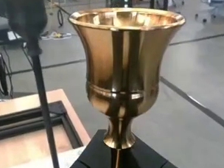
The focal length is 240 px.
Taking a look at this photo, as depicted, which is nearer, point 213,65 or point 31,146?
point 31,146

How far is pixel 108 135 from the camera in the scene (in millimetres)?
90

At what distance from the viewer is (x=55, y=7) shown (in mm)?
4467

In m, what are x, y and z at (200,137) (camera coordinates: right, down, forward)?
(0.633, 0.385, 1.760)

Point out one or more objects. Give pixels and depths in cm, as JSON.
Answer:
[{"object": "cup", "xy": [125, 47], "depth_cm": 7.2}]

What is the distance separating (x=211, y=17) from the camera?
4350 millimetres

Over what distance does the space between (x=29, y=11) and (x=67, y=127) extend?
1.503 feet

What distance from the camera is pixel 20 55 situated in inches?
124.19

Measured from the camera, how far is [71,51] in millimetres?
3232

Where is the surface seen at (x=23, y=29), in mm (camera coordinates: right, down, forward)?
(-52, -32, 139)

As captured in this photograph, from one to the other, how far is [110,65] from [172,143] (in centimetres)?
174.3

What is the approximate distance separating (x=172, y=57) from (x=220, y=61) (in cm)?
53.1

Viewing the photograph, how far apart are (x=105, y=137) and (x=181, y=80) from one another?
252.3 cm

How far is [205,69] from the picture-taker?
273.0 centimetres

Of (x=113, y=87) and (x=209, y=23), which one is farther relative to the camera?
(x=209, y=23)

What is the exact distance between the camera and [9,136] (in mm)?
544

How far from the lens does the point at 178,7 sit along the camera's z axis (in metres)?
4.53

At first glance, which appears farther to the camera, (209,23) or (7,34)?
(209,23)
